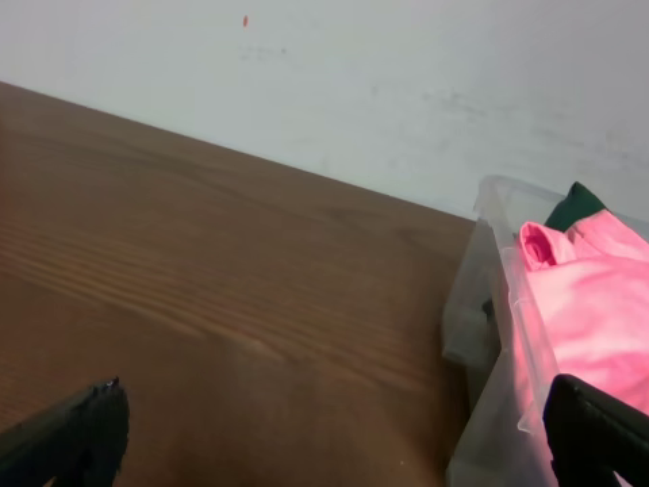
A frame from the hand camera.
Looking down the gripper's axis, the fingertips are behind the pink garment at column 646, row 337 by four inches.
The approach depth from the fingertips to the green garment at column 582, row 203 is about ten inches.
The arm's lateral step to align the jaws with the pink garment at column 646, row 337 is six inches to the right.
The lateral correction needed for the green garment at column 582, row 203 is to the right.
